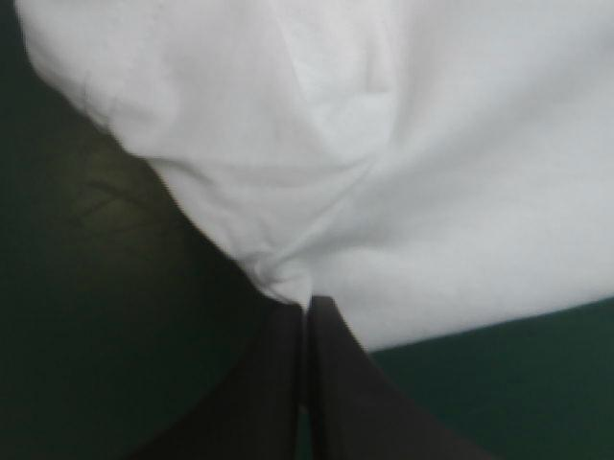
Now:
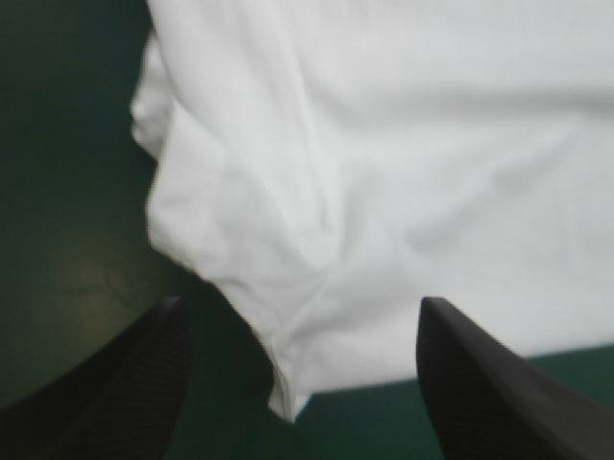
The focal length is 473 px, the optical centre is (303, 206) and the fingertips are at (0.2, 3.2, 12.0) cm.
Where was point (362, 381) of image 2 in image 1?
[425, 331]
